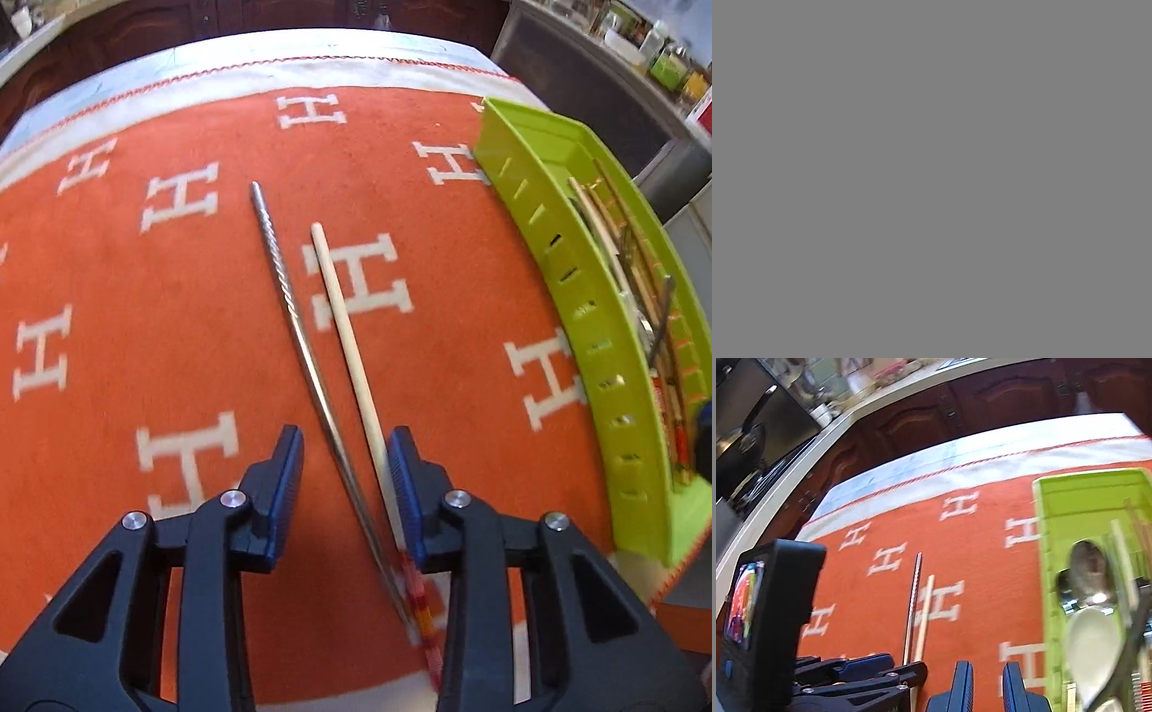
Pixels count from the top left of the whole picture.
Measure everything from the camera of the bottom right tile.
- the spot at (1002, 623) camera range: 230 mm
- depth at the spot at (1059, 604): 205 mm
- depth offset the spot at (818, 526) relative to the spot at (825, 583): 154 mm
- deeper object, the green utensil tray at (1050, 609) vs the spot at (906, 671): the spot at (906, 671)
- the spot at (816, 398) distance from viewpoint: 1087 mm
